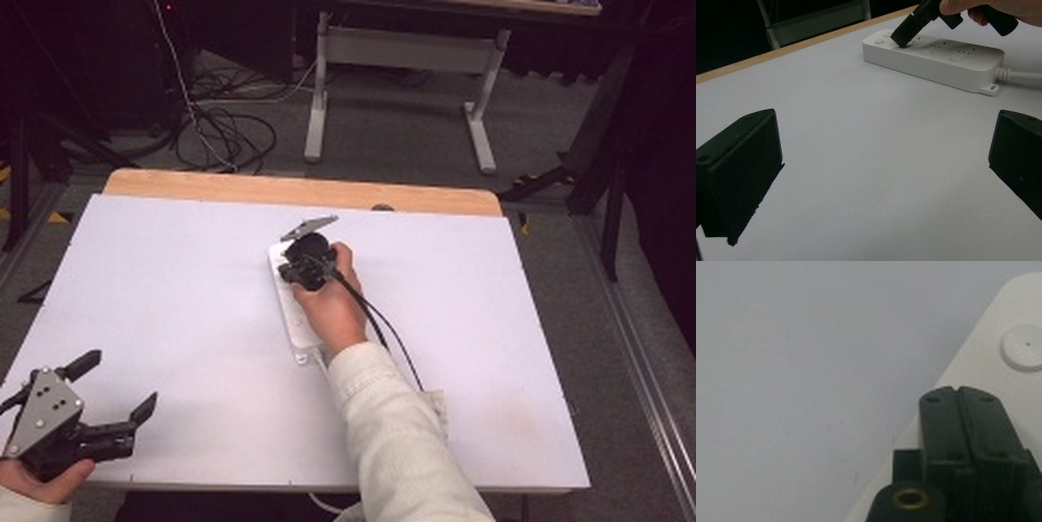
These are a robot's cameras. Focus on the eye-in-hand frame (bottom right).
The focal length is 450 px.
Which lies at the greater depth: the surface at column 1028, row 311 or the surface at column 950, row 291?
the surface at column 950, row 291
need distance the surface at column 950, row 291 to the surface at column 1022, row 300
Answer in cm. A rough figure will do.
5 cm
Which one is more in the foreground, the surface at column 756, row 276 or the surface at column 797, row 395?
the surface at column 797, row 395
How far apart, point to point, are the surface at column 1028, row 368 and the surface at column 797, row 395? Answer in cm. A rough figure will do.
8 cm
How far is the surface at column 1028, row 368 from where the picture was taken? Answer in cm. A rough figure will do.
12 cm
